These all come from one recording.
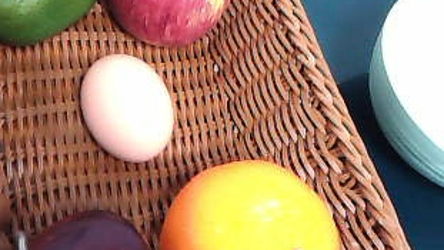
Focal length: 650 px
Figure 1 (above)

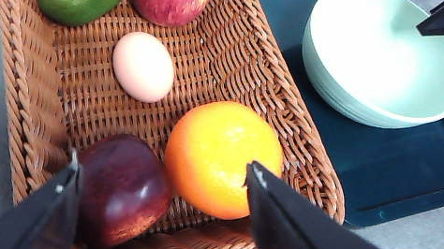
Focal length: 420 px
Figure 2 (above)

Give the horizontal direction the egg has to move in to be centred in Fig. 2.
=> right
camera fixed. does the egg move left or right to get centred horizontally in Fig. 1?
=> right
